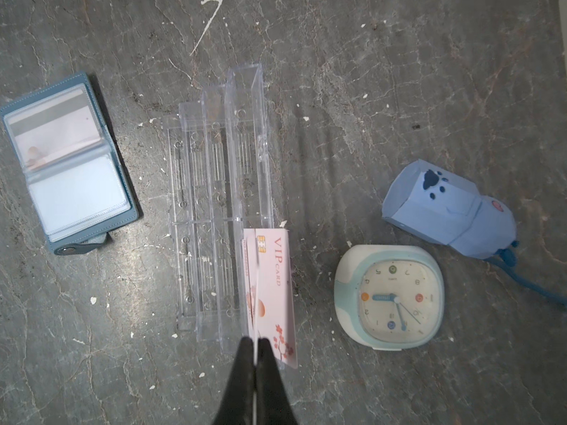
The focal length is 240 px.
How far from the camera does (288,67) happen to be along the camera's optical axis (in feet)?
0.871

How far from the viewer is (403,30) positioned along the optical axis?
0.281 meters

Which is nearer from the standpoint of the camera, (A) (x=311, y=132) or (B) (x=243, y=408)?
(B) (x=243, y=408)

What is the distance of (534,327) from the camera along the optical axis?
300 mm

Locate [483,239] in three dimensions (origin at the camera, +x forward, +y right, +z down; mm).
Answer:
(224, 167, 21)

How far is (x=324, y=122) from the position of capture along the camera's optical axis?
0.886 feet

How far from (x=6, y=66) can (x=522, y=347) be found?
641mm

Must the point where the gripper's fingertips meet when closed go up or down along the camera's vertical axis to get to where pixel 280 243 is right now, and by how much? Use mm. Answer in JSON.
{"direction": "up", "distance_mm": 32}

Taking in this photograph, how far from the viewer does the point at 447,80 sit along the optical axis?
11.30 inches

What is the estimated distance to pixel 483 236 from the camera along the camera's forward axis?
0.733ft

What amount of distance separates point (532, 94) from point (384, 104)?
0.162 metres

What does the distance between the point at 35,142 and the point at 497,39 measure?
51.1 cm

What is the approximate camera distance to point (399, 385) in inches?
11.07

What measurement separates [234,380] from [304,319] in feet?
0.699

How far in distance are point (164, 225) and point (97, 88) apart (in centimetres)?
16.0

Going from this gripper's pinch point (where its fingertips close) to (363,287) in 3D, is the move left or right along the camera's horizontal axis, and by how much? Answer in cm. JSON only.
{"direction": "right", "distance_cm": 9.0}

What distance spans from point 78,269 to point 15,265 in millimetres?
70

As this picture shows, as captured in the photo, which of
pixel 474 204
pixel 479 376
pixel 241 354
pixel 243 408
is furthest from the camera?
pixel 479 376

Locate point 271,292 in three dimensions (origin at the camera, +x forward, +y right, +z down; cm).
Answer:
(16.7, -1.0, 5.2)

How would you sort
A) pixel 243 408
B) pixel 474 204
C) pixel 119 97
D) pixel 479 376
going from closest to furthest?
pixel 243 408, pixel 474 204, pixel 119 97, pixel 479 376

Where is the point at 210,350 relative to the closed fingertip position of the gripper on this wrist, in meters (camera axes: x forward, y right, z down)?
(0.162, -0.069, 0.092)

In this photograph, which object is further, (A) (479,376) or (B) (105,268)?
(A) (479,376)

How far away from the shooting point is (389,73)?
27.9 cm

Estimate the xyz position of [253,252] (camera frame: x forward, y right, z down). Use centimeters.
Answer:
(17.9, -2.4, 2.9)

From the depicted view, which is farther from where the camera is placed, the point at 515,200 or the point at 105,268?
the point at 515,200

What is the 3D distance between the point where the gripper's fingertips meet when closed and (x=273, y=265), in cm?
7.2

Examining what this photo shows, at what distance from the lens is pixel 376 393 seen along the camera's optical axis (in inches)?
10.94
